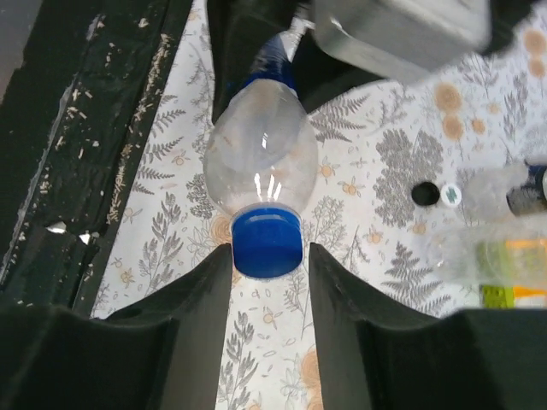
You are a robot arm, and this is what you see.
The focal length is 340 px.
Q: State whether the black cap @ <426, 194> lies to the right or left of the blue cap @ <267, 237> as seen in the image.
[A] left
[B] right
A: [B]
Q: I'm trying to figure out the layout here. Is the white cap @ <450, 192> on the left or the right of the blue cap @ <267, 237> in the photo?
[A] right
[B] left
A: [A]
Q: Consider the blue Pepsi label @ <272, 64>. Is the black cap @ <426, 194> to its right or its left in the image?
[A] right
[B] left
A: [A]
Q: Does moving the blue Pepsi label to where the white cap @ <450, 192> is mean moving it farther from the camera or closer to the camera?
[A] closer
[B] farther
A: [B]
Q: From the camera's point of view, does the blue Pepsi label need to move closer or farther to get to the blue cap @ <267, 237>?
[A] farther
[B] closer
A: [B]
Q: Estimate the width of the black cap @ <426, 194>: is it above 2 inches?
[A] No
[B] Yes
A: [A]
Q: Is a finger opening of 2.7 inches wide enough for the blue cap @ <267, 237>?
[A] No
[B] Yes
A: [B]
